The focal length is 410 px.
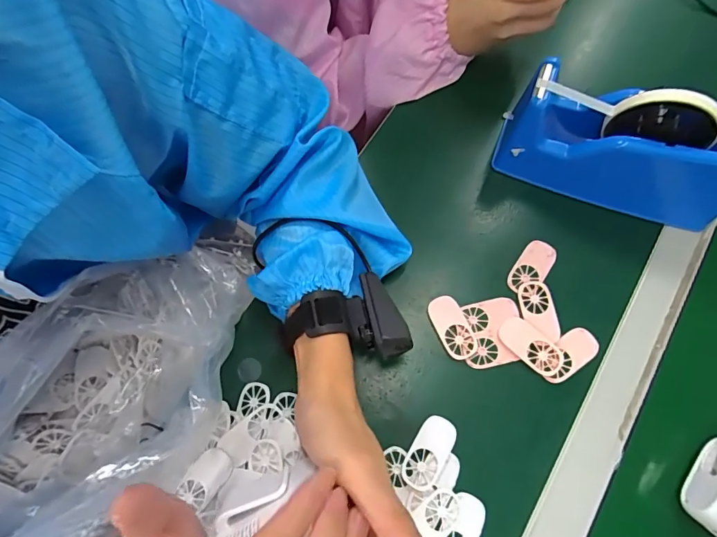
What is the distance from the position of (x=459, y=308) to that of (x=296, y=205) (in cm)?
17.2

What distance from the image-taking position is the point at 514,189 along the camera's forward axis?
1.407 feet

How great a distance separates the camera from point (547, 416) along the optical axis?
0.347 meters

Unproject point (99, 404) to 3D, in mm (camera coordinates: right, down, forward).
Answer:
(-226, 118, 361)

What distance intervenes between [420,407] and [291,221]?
19.1cm

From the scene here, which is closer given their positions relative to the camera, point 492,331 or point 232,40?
point 232,40

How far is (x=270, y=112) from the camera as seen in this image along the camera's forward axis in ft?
1.026

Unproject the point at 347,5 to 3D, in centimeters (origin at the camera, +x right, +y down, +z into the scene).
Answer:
(-1.2, -30.4, 48.1)

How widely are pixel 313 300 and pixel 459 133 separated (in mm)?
279

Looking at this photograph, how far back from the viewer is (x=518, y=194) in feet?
1.405

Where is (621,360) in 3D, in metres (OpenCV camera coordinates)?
(0.230, 0.081, 0.363)

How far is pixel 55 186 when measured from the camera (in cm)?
20.4

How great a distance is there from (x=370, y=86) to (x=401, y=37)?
5.7cm

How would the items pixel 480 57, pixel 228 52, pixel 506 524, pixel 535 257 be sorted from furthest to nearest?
1. pixel 480 57
2. pixel 535 257
3. pixel 506 524
4. pixel 228 52

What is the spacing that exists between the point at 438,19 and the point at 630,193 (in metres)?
0.252

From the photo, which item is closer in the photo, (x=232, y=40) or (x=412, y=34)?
(x=232, y=40)

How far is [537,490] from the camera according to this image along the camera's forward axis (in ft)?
1.083

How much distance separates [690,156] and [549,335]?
179 millimetres

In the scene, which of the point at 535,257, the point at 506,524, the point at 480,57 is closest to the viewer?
the point at 506,524

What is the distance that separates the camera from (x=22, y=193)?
0.658 feet

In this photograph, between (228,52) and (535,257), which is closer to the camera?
(228,52)

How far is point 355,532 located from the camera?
0.692ft

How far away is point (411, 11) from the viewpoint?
0.427m
